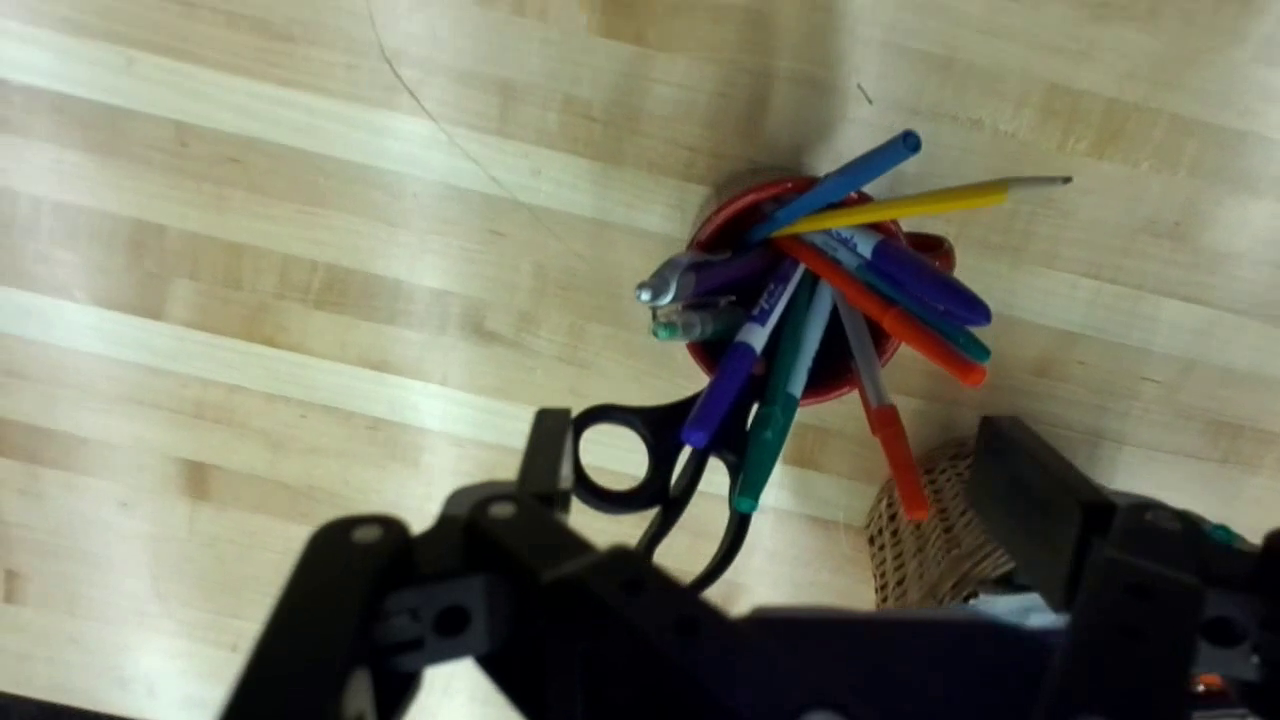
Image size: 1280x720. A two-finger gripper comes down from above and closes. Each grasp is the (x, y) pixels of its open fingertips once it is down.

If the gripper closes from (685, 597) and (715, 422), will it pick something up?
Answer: No

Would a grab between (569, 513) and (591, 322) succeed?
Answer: No

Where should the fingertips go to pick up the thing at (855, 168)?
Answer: [[576, 434], [818, 437]]

